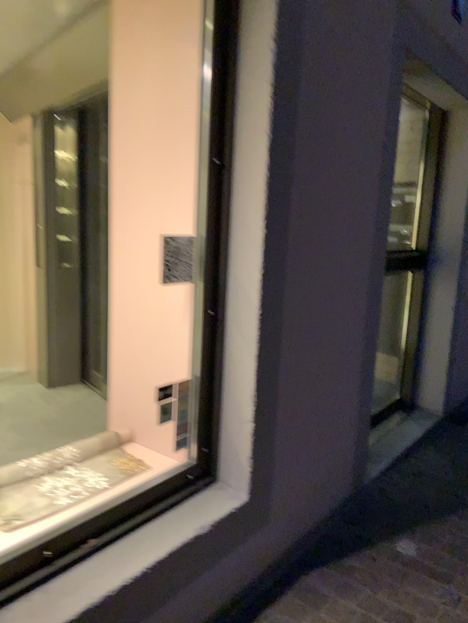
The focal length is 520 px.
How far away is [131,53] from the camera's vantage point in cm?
174

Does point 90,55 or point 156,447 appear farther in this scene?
point 90,55

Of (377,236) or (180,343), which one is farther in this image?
(377,236)

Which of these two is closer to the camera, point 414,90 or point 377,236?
point 377,236

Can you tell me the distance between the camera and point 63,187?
14.2 ft

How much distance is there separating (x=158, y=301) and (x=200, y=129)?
60 centimetres

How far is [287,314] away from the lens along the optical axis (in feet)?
5.82

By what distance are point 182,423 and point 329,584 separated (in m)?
0.79

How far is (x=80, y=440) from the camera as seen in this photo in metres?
1.97

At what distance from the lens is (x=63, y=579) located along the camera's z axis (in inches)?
50.4

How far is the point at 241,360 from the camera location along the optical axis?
5.64 feet

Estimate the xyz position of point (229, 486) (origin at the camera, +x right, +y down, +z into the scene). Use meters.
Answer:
(-0.01, 0.63, 1.78)

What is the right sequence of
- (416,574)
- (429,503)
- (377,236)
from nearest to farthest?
1. (416,574)
2. (377,236)
3. (429,503)

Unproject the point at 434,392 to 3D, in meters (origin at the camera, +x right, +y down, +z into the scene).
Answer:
(1.40, 0.61, 3.63)

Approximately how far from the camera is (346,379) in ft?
7.23

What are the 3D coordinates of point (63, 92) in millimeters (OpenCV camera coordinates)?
(-1378, -1726, 4219)

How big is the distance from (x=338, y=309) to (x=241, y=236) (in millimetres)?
620

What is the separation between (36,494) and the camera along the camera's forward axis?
1.56 metres

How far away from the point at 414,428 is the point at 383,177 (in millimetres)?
1831

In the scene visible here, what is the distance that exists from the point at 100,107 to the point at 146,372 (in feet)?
10.8

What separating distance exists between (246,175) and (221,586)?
4.29 feet

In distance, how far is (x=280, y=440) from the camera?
1.84 metres

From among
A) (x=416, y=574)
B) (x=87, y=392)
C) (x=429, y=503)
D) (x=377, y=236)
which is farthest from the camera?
(x=87, y=392)
